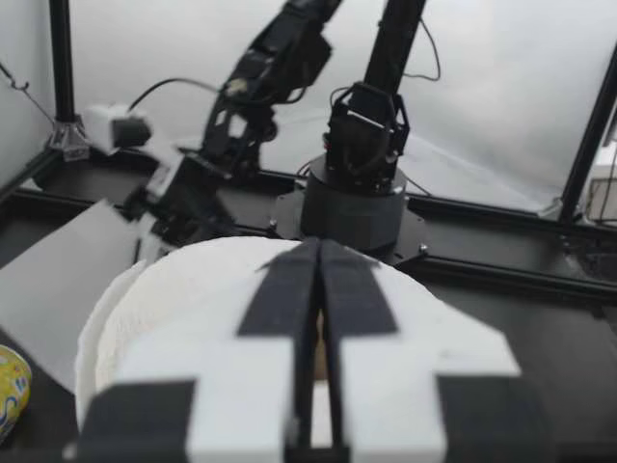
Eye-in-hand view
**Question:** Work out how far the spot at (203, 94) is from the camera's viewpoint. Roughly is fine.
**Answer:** About 77 centimeters from the camera.

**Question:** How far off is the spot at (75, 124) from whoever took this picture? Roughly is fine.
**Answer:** 79 centimeters from the camera.

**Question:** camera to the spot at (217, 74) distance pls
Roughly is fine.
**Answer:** Approximately 75 centimeters.

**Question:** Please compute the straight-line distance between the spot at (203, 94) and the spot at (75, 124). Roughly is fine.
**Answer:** About 17 centimeters, straight-line.

